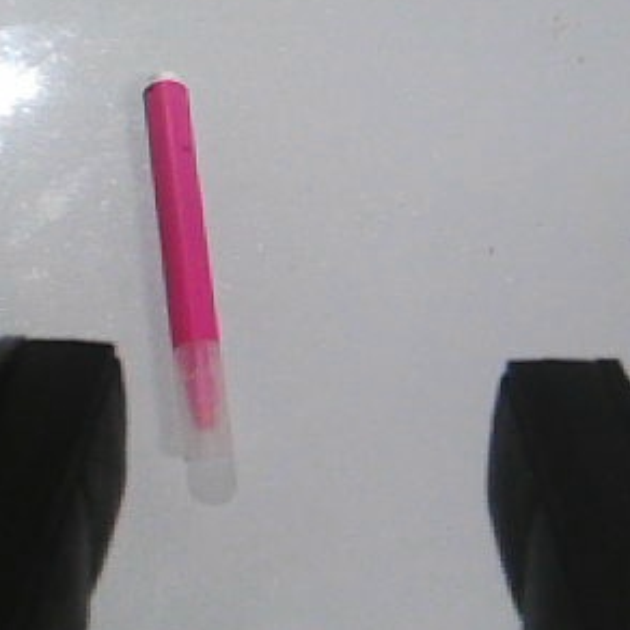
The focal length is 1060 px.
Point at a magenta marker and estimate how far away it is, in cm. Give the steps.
Position in the image: (193, 322)
Endpoints: (162, 76), (216, 498)
Span in pixels = √((216 − 162)² + (498 − 76)²) = 425 px
Real span ≈ 14.0 cm
Depth = focal length × real span ÷ span in pixels = 1060 × 14.0 ÷ 425 = 34.9 cm
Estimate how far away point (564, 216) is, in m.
0.387
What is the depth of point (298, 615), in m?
0.321
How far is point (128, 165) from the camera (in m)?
0.367
